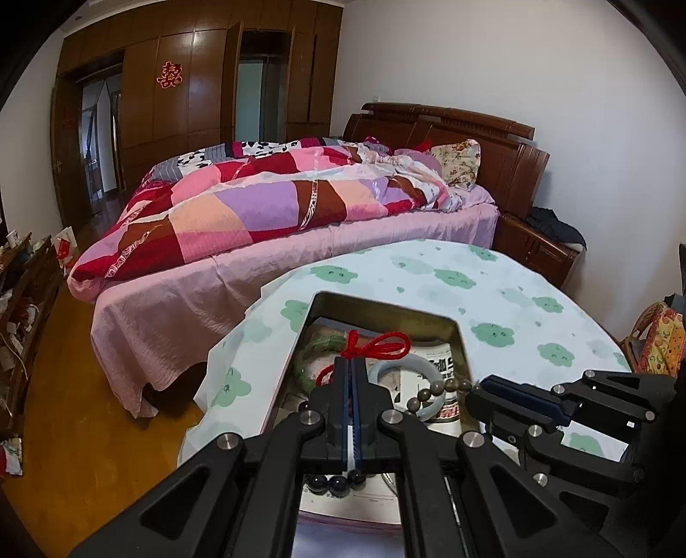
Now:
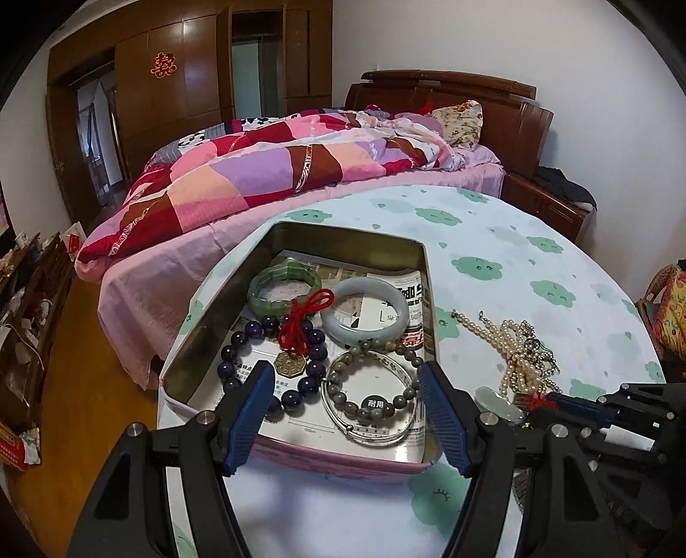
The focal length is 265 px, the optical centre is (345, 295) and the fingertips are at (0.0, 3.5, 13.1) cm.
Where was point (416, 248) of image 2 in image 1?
[449, 324]
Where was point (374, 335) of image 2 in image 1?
[421, 412]
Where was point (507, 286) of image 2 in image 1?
[518, 352]
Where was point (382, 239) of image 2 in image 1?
[415, 314]
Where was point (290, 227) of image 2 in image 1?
[329, 296]
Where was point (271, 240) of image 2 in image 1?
[311, 309]
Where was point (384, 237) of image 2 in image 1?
[418, 312]
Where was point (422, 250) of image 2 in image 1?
[456, 328]
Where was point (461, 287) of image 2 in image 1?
[481, 355]
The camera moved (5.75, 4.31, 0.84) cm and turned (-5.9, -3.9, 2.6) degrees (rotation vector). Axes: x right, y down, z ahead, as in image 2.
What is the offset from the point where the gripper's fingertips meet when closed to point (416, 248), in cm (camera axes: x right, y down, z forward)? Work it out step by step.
Match in image 1: (449, 324)
Lens distortion: too large to triangulate
Depth ≈ 24.5 cm
Right of the camera ≈ 6.8 cm
Down from the camera ≈ -4.6 cm
From the fingertips = (right, down, depth) - fingertips = (6.8, -4.6, 24.5) - (0.0, 3.5, 13.1) = (6.8, -8.1, 11.4) cm
Would closing now pinch that exact spot? no
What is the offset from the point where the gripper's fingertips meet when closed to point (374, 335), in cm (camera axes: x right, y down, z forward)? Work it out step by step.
Match in image 1: (421, 412)
Lens distortion: too large to triangulate
Depth ≈ 18.9 cm
Right of the camera = (x - centre x) · depth / focal length = (374 - 345) · 18.9 / 265 = 2.1 cm
Down from the camera = (y - centre y) · depth / focal length = (335 - 295) · 18.9 / 265 = 2.9 cm
From the fingertips = (right, down, depth) - fingertips = (2.1, 2.9, 18.9) - (0.0, 3.5, 13.1) = (2.1, -0.6, 5.8) cm
Would closing now pinch that exact spot? no
